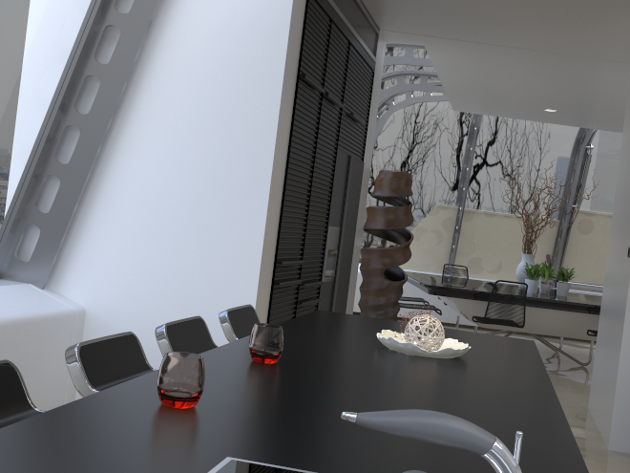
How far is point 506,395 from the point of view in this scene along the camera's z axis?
7.65ft

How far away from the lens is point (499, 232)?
12476mm

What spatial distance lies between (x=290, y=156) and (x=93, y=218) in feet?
3.80

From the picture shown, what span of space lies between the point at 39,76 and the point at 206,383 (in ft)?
9.65

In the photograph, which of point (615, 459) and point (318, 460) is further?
point (615, 459)

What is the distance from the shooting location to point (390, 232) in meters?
8.15

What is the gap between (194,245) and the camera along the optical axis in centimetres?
463

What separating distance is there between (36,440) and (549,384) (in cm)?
169

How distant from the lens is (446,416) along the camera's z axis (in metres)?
0.87

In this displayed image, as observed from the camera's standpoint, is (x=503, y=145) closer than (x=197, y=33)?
No

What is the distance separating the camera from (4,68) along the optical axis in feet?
13.6

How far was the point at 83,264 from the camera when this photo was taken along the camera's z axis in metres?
4.79

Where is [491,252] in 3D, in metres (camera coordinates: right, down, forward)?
(2.63, 0.24, 12.57)

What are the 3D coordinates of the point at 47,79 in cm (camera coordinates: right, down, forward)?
(-141, -83, 451)

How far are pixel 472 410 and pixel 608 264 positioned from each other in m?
5.20

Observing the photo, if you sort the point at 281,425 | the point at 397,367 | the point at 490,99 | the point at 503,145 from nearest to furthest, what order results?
the point at 281,425 < the point at 397,367 < the point at 490,99 < the point at 503,145

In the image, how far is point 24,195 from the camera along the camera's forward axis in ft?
15.5

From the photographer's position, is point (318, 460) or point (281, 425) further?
point (281, 425)

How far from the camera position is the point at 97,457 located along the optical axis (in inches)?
53.2

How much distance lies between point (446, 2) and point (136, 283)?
115 inches

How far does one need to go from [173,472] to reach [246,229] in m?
3.28

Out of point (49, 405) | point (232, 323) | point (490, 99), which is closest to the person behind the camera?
point (232, 323)

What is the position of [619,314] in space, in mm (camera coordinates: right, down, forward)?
(2129, 548, 5868)
